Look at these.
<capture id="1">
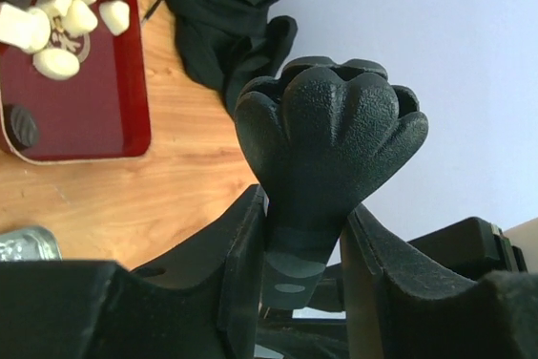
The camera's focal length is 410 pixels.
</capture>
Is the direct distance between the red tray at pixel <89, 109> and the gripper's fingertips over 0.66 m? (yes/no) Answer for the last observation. no
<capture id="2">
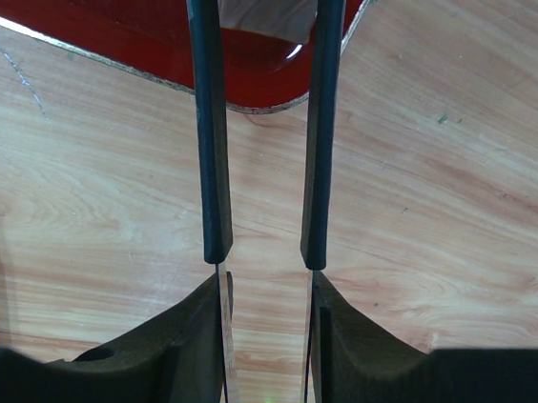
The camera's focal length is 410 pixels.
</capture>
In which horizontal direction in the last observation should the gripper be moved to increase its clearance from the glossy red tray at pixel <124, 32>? right
